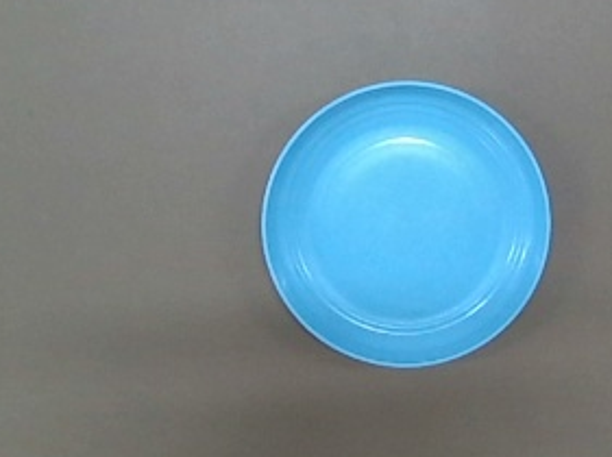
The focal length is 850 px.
> Give your best guess for how wide the blue plate is. [centimeters] Digits only.
19.8
> From this vantage point, how far off is the blue plate, in centimeters? Digits only.
59.6
